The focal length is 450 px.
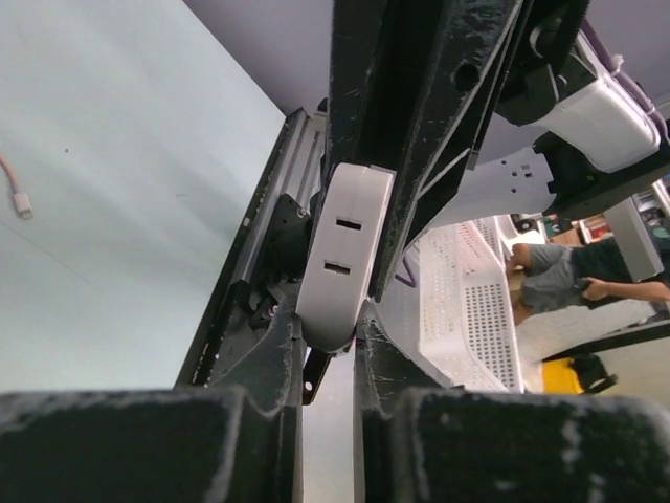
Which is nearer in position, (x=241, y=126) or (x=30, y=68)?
(x=30, y=68)

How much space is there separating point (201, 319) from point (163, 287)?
50 millimetres

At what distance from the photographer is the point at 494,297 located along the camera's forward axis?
3.234ft

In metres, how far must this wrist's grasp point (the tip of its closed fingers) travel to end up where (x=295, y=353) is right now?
0.055

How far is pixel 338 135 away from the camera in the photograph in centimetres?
15.9

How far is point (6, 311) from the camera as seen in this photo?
0.320 metres

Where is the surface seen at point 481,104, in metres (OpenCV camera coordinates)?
(0.057, -0.058, 0.176)

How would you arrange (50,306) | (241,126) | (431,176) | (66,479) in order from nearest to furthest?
(66,479), (431,176), (50,306), (241,126)

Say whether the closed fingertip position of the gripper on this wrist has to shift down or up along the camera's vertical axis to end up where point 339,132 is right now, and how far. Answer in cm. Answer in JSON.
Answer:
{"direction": "up", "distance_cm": 6.1}

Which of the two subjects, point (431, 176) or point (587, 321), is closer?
point (431, 176)

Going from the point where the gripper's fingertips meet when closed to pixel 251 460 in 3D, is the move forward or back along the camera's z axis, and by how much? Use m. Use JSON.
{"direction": "back", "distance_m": 0.116}

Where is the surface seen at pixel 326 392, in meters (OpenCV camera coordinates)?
(-0.002, 0.025, 0.079)

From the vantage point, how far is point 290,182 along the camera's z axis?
25.99 inches

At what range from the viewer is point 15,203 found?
0.349 meters

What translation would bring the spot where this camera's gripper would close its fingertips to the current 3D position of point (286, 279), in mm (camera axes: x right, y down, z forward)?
(-59, 15, 406)

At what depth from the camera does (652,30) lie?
621mm

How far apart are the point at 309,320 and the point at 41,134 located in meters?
0.385

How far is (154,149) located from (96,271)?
0.162 m

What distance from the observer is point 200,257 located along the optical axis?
0.481 meters

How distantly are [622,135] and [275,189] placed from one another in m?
0.407

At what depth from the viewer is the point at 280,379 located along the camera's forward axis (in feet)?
0.266

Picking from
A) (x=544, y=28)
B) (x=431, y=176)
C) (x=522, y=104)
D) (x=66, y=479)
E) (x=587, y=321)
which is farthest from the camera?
(x=587, y=321)

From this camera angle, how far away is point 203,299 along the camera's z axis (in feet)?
1.525

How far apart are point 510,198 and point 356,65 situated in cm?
35.9

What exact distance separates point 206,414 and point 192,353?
42.5 centimetres

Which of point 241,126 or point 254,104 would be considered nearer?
point 241,126

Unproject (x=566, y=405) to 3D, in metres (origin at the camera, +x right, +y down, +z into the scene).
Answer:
(0.017, 0.011, 0.033)
